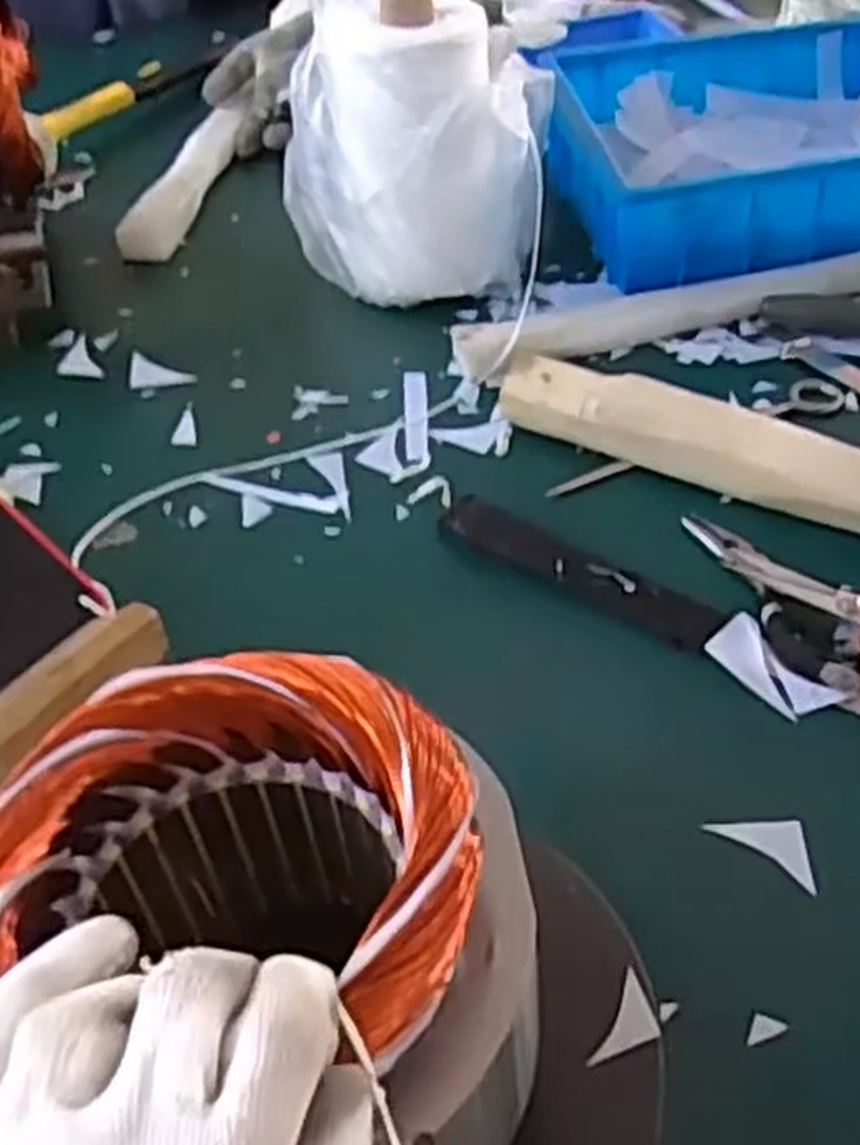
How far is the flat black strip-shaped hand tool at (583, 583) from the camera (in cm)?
53.4
